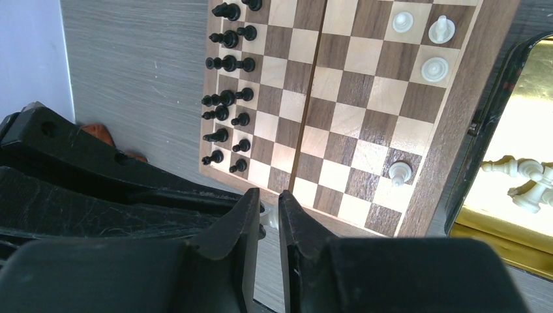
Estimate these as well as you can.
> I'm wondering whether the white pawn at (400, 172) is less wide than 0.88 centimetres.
No.
